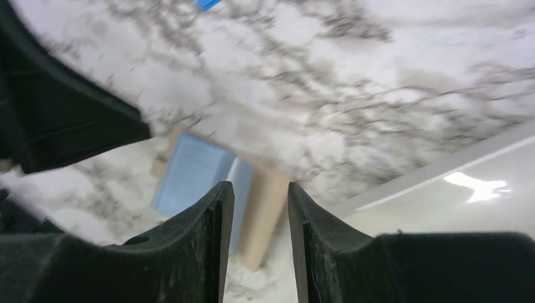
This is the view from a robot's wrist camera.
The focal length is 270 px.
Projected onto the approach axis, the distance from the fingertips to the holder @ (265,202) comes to 5.7 cm.
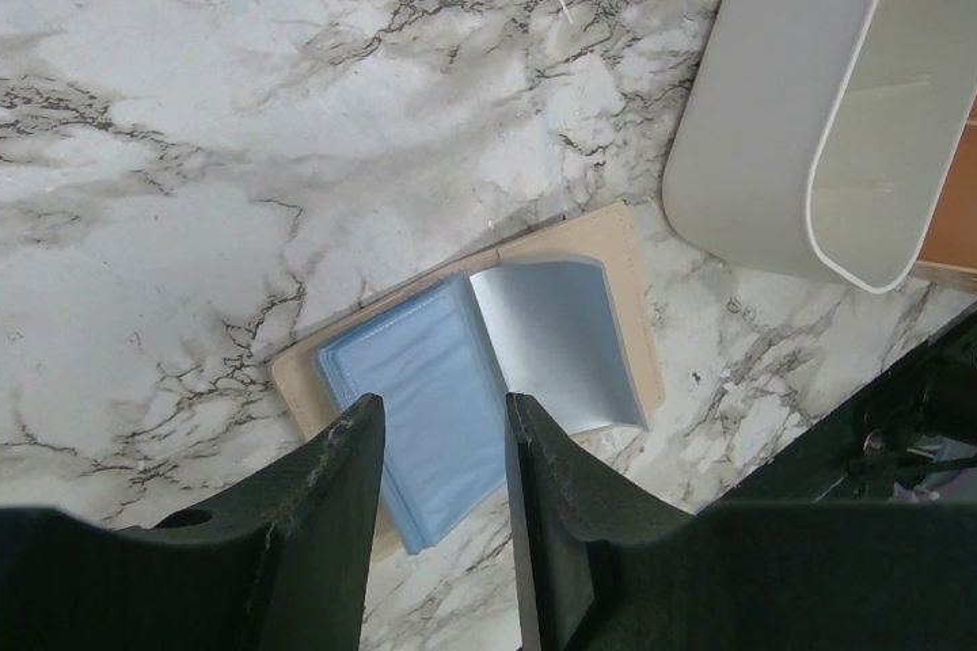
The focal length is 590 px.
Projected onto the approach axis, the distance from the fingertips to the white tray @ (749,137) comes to 13.9 cm.
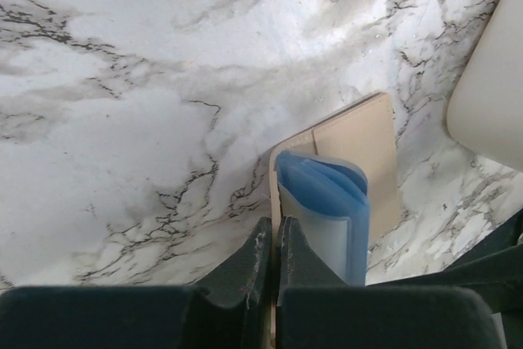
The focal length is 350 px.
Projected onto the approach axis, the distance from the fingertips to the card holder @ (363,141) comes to 7.5 cm.
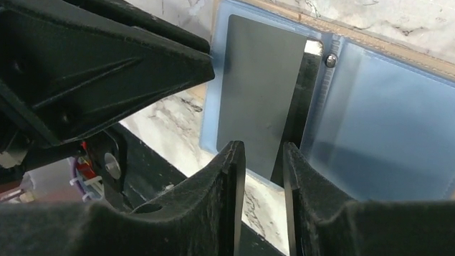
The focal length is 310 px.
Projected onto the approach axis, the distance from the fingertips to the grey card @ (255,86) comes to 3.6 cm.
